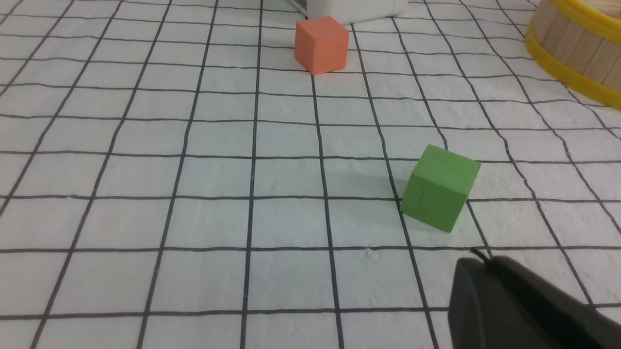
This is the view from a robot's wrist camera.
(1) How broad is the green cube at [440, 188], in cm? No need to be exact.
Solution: Probably around 4 cm.
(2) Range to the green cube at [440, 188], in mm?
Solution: Looks like 278 mm.
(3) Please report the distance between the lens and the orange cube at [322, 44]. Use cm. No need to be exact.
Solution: 41 cm from the camera.
